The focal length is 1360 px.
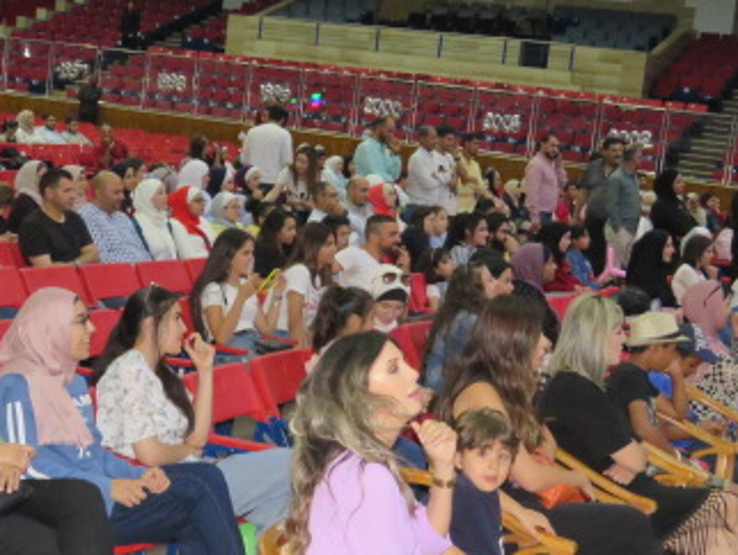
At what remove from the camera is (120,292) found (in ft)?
24.0

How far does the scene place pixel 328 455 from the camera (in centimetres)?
318

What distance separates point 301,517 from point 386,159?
886 centimetres

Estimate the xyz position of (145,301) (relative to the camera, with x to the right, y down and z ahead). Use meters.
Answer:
(-0.74, 0.08, 4.50)

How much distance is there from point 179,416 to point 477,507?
117 centimetres

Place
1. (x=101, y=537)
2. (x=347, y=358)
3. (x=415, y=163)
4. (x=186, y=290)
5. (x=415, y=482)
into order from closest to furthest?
(x=347, y=358) → (x=101, y=537) → (x=415, y=482) → (x=186, y=290) → (x=415, y=163)

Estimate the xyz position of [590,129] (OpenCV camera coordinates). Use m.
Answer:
(2.76, -1.84, 16.93)

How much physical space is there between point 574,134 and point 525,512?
13.3 m

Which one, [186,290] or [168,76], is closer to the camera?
[186,290]

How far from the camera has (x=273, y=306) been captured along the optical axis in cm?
697

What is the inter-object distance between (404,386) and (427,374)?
276 cm

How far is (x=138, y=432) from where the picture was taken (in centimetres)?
446

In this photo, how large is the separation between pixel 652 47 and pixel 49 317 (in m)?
19.6

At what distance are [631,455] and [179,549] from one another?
1.62m

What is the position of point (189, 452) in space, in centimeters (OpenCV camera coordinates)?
(-61, 59, 461)

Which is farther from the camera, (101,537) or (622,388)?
(622,388)

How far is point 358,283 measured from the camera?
763 cm

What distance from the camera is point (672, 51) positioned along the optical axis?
22.9 metres

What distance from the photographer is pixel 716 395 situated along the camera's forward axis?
6.40 m

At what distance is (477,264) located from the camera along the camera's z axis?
6.45m

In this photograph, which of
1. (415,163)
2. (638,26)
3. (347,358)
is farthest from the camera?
(638,26)

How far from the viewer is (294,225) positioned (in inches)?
303

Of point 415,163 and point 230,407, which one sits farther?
point 415,163
